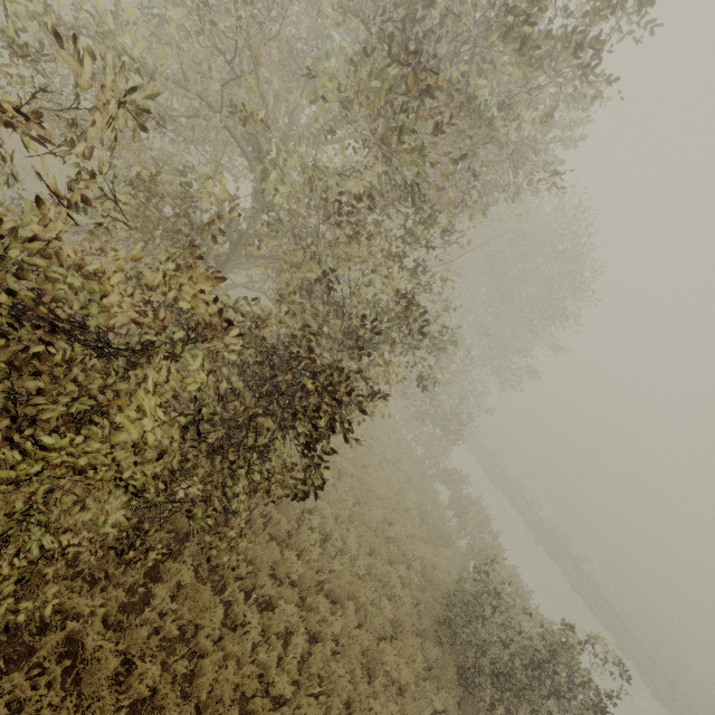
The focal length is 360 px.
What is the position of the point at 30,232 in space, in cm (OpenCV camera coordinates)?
(-230, -88, 252)

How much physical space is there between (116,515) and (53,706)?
401cm

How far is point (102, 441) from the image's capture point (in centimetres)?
291

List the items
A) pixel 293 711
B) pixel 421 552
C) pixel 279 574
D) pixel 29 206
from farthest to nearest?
pixel 421 552
pixel 279 574
pixel 293 711
pixel 29 206

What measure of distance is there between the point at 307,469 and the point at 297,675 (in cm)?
535

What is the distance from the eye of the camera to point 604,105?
169 inches

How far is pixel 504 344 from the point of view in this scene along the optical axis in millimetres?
21656

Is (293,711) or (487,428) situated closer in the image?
(293,711)

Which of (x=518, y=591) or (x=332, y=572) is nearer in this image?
(x=332, y=572)

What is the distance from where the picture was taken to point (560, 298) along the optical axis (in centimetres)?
1819

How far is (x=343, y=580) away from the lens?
9438mm

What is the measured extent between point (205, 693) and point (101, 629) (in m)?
1.85

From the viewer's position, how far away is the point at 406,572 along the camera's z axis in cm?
1225

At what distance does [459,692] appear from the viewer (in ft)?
33.2

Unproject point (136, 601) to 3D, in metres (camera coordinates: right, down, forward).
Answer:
(-3.76, 4.16, 6.09)

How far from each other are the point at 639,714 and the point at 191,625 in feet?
109

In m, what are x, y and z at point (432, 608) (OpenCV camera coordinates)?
(2.47, 8.21, 11.70)

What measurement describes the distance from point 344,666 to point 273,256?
29.8 ft

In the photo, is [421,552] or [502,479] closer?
[421,552]

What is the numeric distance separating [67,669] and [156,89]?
7.64m

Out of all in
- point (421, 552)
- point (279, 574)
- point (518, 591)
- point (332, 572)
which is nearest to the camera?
point (279, 574)

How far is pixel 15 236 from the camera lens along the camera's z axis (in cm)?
268
